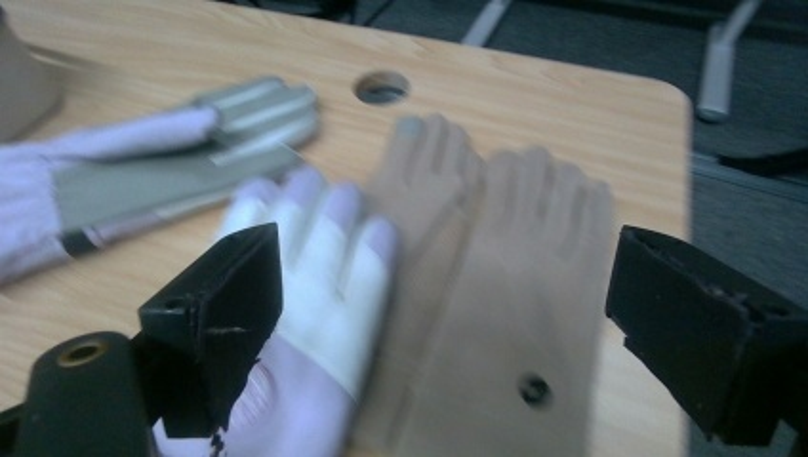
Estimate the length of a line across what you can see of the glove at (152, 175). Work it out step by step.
True span ≈ 7.0 cm
Endpoints: (132, 121), (168, 218)
Span in pixels = √((168 − 132)² + (218 − 121)²) = 103 px
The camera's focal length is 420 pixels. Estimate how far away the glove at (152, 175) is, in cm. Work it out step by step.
Depth = focal length × true span / span in pixels = 420 × 7.0 / 103 = 28.5 cm
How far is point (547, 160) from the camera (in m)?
0.299
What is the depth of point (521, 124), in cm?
33.4
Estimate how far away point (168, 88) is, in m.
0.382
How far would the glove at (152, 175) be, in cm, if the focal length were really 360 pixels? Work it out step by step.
Depth = focal length × true span / span in pixels = 360 × 7.0 / 103 = 24.5 cm
